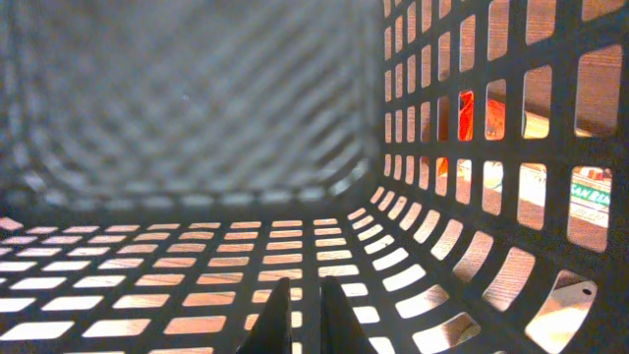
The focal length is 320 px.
Range to the point at x=141, y=64?
A. 0.287 metres
B. 0.070 metres
C. 0.142 metres
A
Range to the point at x=344, y=138?
A. 0.070 metres
B. 0.298 metres
C. 0.144 metres
B
Range to the point at x=177, y=81?
A. 0.581 metres
B. 0.289 metres
C. 0.823 metres
D. 0.410 metres
B
Range to the point at x=256, y=21?
A. 0.285 metres
B. 0.122 metres
C. 0.186 metres
D. 0.080 metres
A
